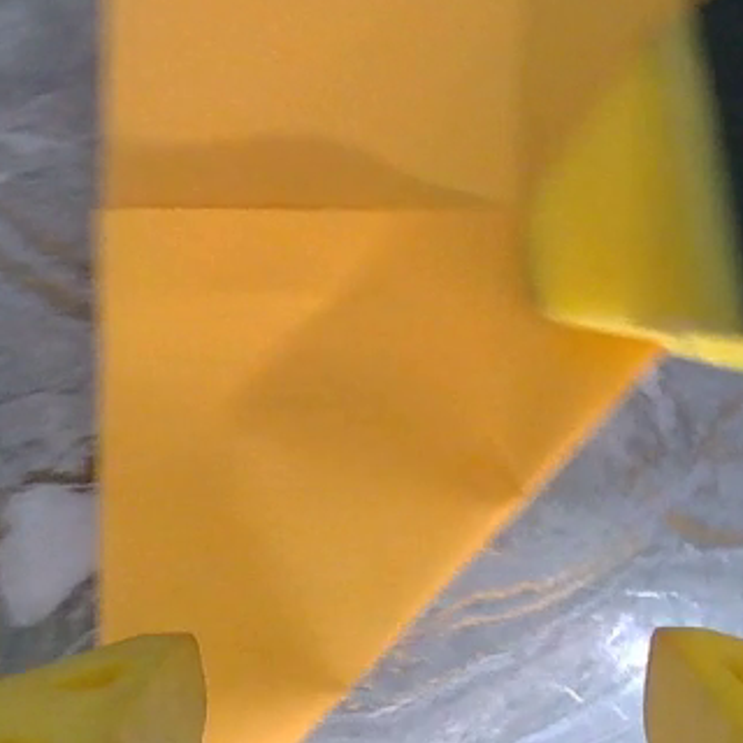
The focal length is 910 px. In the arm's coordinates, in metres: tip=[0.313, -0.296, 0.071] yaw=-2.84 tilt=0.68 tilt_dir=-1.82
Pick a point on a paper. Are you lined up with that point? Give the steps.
Paper: pixel (328, 247)
Going straight down, the gripper lands at: (314, 618)
Offset right in the picture: about 0.001 m
Offset up in the picture: about 0.054 m
Picture right, in the arm's axes = (cos(yaw), sin(yaw)) = (cos(-2.84), sin(-2.84)) = (-0.955, -0.297)
Picture up, in the arm's axes = (-sin(yaw), cos(yaw)) = (0.297, -0.955)
Move = offset right * picture right + offset up * picture up = 0.001 * (-0.955, -0.297) + 0.054 * (0.297, -0.955) = (0.015, -0.052) m
Goal = tip + move = (0.313, -0.296) + (0.015, -0.052) = (0.328, -0.348) m
Length of the move = sqrt(0.015^2 + (-0.052)^2) = 0.054 m
Lined up (within 0.02 m)? 0.054 >= 0.02, so no
